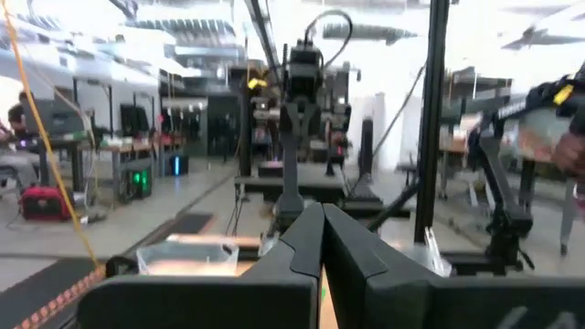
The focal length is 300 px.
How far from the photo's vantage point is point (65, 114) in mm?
3700

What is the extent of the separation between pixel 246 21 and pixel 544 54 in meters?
4.372

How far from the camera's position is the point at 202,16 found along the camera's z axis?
4.609 m

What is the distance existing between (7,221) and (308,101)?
14.218 ft

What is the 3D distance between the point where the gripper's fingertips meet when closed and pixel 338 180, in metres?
1.108

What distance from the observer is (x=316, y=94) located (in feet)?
1.781

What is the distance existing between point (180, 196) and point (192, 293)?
474.9 centimetres

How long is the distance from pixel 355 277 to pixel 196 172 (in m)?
5.763

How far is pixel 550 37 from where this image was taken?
4.055 m

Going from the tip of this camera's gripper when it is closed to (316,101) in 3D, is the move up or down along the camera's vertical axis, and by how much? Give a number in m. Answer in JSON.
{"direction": "up", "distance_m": 0.138}

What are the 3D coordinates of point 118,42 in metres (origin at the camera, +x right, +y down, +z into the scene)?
(-2.830, -2.005, 4.697)

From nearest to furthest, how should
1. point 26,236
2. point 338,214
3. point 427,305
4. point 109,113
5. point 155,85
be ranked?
point 427,305, point 338,214, point 26,236, point 109,113, point 155,85

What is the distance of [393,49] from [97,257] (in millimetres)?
4631

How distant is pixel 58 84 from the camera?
4.189 metres

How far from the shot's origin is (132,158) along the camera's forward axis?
441.6cm

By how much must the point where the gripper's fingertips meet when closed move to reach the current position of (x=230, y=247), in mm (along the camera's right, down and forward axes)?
(-171, 180, 631)

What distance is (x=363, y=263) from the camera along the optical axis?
63 mm

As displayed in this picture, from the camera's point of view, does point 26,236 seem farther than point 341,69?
No

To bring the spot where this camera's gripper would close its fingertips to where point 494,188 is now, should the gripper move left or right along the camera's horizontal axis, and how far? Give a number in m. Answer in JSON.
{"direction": "right", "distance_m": 0.564}

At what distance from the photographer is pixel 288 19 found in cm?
425.5

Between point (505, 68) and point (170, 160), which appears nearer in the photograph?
point (505, 68)

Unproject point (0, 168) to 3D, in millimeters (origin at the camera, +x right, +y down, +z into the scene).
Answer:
(-3592, 12, 3577)

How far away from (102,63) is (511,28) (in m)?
5.988

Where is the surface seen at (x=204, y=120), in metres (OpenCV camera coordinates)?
(-1.602, -0.838, 5.225)

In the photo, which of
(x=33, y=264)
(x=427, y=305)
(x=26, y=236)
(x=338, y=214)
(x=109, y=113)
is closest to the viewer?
(x=427, y=305)

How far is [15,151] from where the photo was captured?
3570mm
